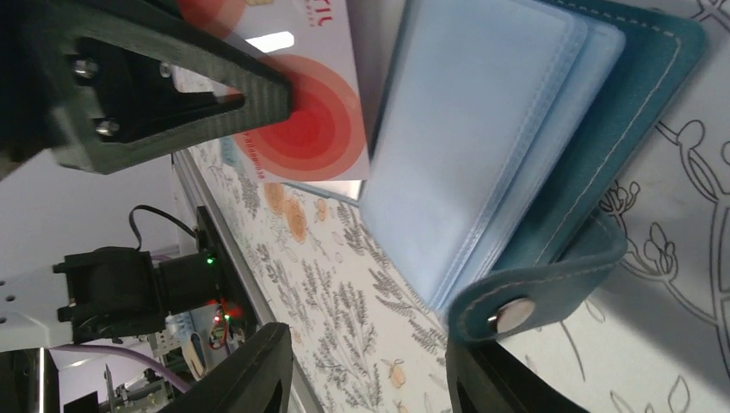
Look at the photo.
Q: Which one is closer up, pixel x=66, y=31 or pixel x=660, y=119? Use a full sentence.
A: In the depth comparison of pixel x=66, y=31 and pixel x=660, y=119, the closer one is pixel x=660, y=119.
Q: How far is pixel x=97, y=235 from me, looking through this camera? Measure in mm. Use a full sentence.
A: Pixel x=97, y=235 lies at roughly 654 mm from the camera.
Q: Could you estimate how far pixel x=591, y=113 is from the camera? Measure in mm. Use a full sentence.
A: The depth at pixel x=591, y=113 is 84 mm.
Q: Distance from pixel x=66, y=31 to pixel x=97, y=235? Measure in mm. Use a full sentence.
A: The direct distance between pixel x=97, y=235 and pixel x=66, y=31 works out to 682 mm.
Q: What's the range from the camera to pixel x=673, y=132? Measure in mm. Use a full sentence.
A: From the lens, pixel x=673, y=132 is about 78 mm away.
